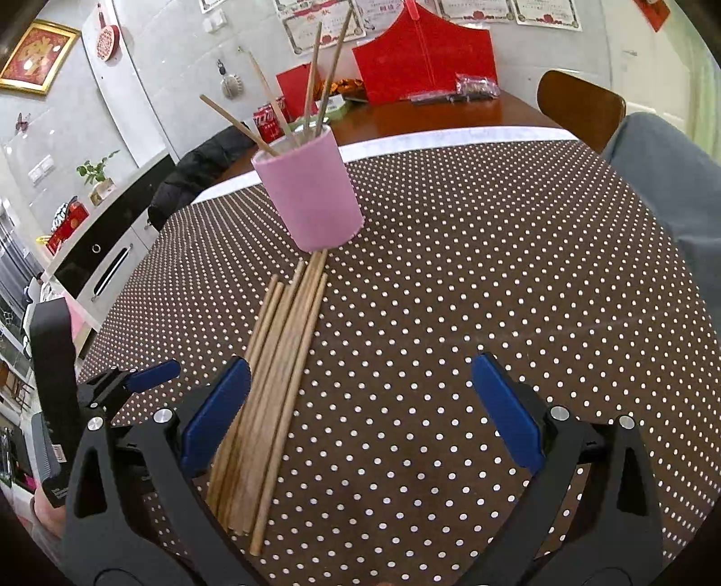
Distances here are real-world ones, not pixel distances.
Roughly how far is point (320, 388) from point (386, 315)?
7.1 centimetres

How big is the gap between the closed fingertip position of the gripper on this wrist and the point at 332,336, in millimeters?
79

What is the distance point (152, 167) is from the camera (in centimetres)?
101.4

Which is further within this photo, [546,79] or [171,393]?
[546,79]

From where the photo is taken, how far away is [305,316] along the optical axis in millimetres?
222

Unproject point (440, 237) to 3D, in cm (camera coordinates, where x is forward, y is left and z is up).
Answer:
(24.5, -7.2, 3.8)

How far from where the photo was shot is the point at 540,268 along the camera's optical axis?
19.0cm

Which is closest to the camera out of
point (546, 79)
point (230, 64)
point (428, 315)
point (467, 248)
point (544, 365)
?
point (544, 365)

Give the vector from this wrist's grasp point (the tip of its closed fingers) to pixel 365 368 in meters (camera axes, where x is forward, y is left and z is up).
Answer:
(0.050, -0.002, -0.023)

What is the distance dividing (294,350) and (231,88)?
1.200m

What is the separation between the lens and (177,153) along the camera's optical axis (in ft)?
3.741

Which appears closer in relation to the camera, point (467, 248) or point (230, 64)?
point (467, 248)

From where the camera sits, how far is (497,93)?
1.854 ft

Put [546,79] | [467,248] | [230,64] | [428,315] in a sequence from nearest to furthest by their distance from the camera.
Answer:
[428,315], [467,248], [546,79], [230,64]

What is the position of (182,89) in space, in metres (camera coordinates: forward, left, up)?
(0.866, 0.837, 0.889)

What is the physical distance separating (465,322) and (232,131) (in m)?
0.966

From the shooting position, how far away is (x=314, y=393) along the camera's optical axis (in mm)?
176

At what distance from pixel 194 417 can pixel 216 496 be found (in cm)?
13.6

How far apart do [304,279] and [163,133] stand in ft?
4.852

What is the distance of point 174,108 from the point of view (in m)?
0.940

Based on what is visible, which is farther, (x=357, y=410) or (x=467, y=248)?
(x=467, y=248)

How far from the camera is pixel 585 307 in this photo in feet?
0.507

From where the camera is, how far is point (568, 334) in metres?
0.148

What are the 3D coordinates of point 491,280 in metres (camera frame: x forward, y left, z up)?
(0.197, -0.100, -0.001)

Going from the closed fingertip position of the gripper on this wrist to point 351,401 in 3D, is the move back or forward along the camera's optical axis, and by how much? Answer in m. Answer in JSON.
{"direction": "forward", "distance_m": 0.036}

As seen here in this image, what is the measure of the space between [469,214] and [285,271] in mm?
192

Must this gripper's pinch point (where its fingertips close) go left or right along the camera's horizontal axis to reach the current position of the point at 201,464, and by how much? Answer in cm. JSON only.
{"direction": "left", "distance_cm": 4.9}
